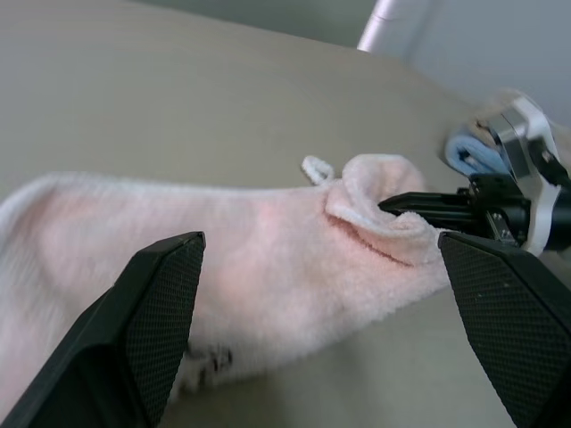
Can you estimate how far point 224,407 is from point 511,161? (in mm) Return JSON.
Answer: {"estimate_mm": 253}
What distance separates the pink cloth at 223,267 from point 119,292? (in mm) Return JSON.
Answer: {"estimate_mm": 117}
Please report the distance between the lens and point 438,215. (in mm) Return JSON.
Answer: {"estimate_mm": 265}
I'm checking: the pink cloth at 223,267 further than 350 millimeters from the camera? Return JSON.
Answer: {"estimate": false}
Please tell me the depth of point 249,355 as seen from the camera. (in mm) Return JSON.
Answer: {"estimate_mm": 155}
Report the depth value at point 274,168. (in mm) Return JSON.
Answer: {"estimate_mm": 275}
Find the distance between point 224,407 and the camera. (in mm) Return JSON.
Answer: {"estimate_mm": 140}
